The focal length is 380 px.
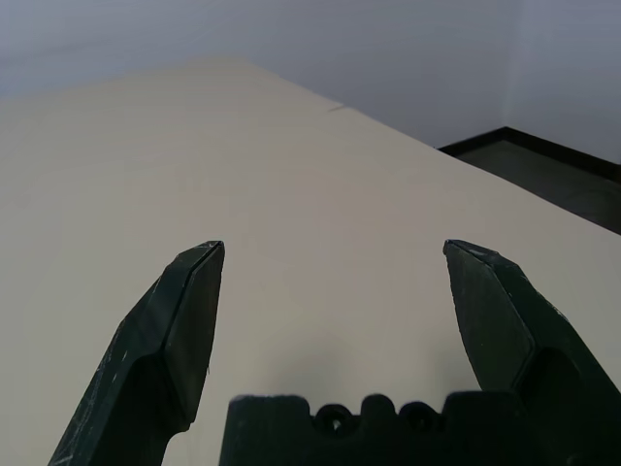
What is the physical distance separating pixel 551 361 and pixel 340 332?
135mm

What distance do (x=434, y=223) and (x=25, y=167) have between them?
0.503 metres

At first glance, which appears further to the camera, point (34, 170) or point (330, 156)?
point (34, 170)

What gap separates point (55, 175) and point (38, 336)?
28.5 cm

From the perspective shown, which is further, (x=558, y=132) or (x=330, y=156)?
(x=558, y=132)

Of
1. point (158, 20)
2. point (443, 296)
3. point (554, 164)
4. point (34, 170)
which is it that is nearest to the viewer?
point (443, 296)

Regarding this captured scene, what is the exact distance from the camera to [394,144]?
0.397 meters

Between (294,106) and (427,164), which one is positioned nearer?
(427,164)

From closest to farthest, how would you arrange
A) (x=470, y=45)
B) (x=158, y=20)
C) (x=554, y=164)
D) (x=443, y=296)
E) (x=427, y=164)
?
(x=443, y=296)
(x=427, y=164)
(x=158, y=20)
(x=470, y=45)
(x=554, y=164)

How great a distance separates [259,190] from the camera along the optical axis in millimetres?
348

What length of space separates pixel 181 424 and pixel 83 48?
895 millimetres

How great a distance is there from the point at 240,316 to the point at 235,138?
0.304 meters

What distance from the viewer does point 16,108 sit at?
71.9 centimetres

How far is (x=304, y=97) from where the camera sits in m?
0.578

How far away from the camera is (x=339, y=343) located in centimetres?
19.7

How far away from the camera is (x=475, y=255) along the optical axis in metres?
0.101

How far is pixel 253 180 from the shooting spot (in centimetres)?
36.9

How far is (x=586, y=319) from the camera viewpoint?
0.616 feet

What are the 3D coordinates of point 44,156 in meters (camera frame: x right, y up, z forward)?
(-0.351, 0.103, 0.510)

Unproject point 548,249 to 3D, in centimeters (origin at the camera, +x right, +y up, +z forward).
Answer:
(15.1, -1.1, 23.2)

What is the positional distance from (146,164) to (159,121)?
0.156 meters

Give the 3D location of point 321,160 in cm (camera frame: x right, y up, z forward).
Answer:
(1.8, 7.3, 38.5)

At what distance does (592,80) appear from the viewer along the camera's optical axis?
141.9 centimetres
